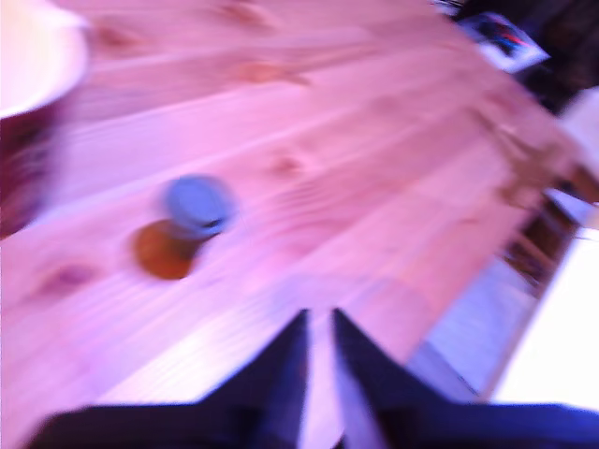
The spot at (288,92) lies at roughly 35.4cm from the camera.
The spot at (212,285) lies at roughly 22.9cm from the camera.
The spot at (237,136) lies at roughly 30.0cm from the camera.
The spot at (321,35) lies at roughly 42.9cm from the camera.
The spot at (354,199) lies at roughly 31.5cm from the camera.
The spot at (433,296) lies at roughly 29.4cm from the camera.
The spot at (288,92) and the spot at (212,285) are 19.5cm apart.
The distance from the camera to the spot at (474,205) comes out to 37.7cm.
